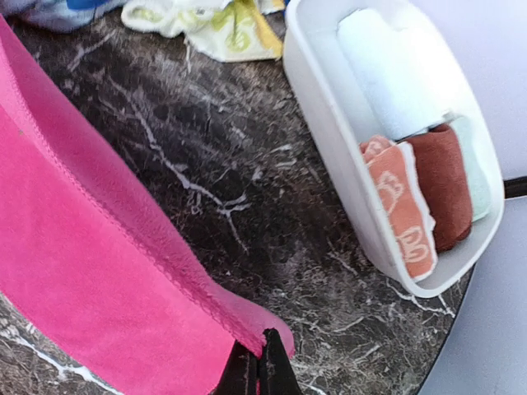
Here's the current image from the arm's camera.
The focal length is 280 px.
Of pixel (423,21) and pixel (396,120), pixel (396,120) is lower.
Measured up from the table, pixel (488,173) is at 2.8 in.
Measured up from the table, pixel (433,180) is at 2.3 in.
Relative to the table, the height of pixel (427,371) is 0.0 in.
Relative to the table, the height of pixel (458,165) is 3.1 in.
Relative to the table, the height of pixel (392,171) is 3.2 in.
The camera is 10.3 in above the table.
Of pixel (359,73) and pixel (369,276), pixel (369,276) is lower.
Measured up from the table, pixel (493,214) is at 2.8 in.
